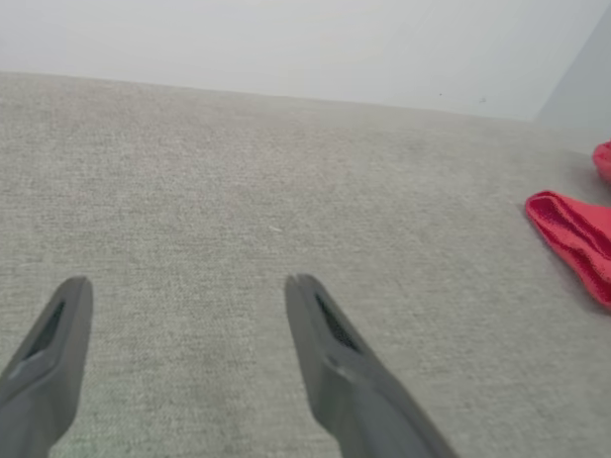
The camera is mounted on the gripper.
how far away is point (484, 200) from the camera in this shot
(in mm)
about 281 mm
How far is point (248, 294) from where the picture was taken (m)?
about 0.174 m
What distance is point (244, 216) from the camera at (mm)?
about 208 mm
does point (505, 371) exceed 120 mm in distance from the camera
yes
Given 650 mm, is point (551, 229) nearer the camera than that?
yes
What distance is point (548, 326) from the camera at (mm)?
about 214 mm
